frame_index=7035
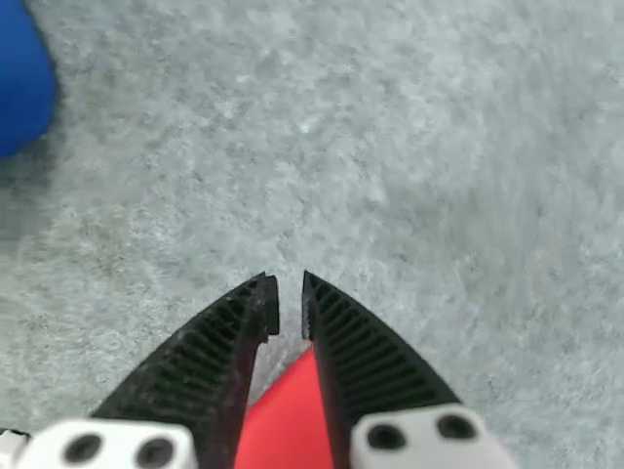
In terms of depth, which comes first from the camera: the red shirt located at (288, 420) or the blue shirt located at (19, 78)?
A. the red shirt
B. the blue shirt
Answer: B
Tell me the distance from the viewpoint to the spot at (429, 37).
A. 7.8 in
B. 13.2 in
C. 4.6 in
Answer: A
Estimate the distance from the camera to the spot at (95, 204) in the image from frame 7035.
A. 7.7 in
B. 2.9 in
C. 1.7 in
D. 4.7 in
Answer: A
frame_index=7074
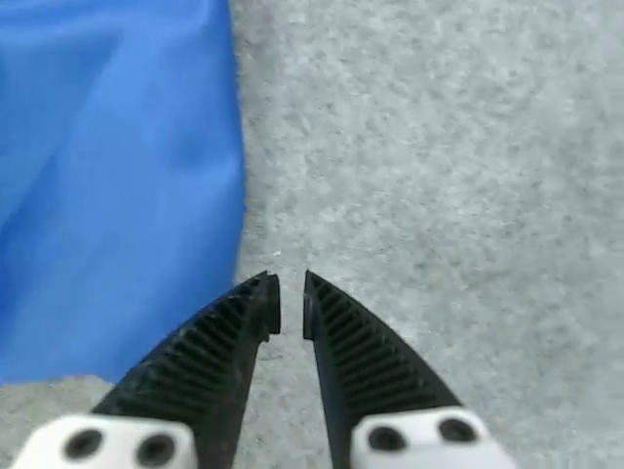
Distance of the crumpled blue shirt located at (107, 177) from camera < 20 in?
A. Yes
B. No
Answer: A
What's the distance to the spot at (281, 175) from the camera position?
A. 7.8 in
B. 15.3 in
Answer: A
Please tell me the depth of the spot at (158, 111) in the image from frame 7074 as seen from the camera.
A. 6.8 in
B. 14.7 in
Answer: A
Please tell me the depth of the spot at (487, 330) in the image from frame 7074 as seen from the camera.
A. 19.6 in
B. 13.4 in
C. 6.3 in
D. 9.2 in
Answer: D
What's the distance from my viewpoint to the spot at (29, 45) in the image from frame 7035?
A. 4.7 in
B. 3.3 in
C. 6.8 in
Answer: C
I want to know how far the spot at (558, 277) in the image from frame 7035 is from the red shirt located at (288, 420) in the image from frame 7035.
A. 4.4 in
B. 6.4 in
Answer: B
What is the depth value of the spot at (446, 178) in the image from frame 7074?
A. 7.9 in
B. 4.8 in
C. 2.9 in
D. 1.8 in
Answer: A
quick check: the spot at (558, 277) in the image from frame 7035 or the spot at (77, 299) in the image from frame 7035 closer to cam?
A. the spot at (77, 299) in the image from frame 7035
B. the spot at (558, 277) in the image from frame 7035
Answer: A
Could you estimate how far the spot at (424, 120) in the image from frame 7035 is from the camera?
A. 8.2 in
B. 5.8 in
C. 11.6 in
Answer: A
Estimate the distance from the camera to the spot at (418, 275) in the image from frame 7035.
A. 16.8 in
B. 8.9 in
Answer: B
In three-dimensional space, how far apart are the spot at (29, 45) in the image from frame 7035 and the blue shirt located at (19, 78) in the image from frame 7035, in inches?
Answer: 0.6 in
